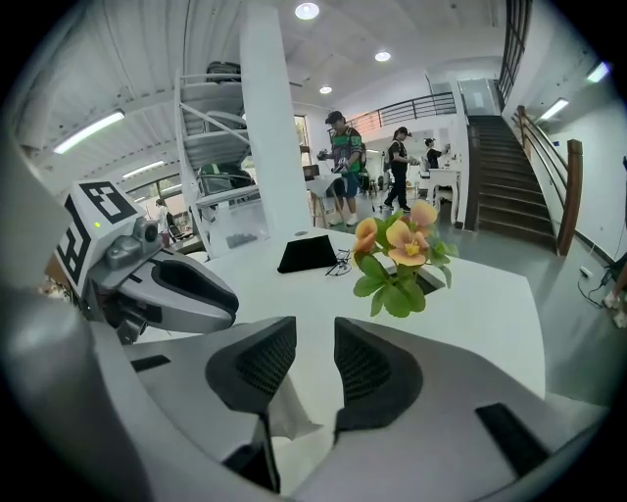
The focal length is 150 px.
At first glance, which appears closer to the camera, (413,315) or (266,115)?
(413,315)

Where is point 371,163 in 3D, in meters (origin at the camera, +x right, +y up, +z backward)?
(2.226, 3.287, -5.239)

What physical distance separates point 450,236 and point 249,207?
2.076 meters

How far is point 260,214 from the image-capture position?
107.6 centimetres

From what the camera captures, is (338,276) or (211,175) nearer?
(338,276)

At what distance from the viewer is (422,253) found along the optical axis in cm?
11.9

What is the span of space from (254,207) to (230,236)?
11.43 inches

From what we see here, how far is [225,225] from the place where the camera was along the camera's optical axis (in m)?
1.009

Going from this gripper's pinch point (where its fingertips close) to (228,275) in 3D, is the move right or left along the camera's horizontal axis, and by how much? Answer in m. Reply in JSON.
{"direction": "left", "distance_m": 0.239}

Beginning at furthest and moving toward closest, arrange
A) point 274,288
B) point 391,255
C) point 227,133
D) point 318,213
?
1. point 318,213
2. point 227,133
3. point 274,288
4. point 391,255

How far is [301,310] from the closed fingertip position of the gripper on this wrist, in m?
0.139

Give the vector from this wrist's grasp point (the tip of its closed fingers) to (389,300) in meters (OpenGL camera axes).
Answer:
(0.071, 0.006, -0.011)

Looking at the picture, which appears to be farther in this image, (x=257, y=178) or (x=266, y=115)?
(x=257, y=178)

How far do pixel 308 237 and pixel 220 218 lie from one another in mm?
820

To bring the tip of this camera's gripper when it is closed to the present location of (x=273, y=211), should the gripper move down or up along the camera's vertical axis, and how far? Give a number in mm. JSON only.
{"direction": "up", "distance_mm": 269}

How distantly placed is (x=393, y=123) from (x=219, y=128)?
623.5 centimetres

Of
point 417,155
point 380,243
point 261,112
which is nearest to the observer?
point 380,243

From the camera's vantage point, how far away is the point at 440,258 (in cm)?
12.2

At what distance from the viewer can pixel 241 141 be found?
1.014 metres

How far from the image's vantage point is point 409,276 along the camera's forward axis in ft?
0.413

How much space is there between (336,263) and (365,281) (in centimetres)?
19.7

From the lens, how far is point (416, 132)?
3816 mm

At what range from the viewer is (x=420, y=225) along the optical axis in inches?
5.74

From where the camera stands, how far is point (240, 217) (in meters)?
1.033

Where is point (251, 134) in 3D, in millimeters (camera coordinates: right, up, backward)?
(-405, 703, -766)

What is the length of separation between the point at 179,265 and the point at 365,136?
714.8 centimetres

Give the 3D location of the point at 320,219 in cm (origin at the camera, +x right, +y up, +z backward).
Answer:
(7.5, 38.2, -206.7)
